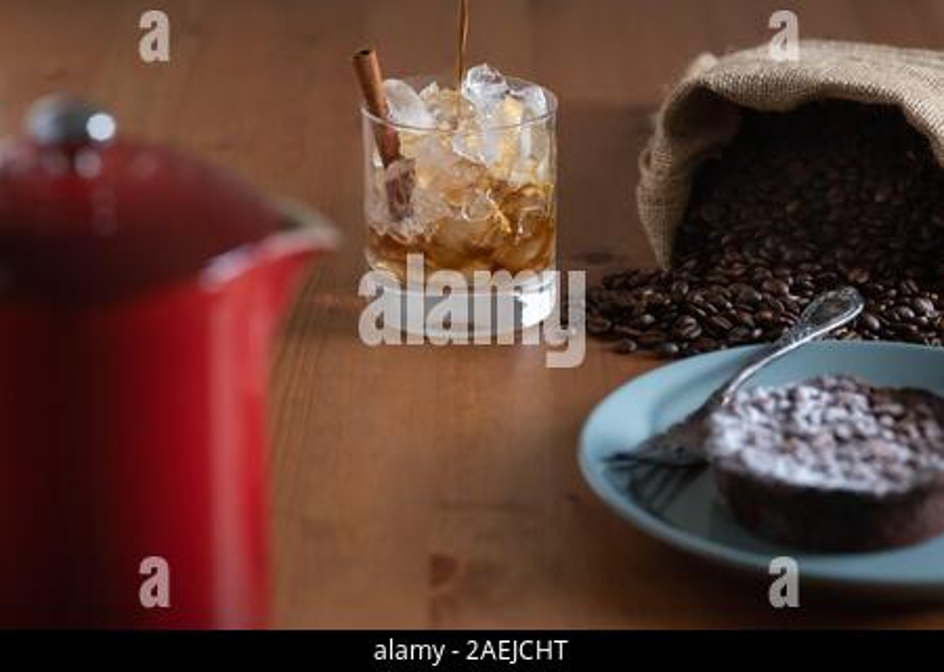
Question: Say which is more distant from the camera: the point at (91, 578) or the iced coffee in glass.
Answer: The iced coffee in glass

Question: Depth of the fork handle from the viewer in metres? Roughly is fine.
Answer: 1.3 m

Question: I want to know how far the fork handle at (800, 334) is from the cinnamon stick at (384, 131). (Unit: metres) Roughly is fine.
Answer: 0.2 m

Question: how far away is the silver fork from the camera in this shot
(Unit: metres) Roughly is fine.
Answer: 1.3 m

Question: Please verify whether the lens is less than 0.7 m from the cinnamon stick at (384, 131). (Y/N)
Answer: N

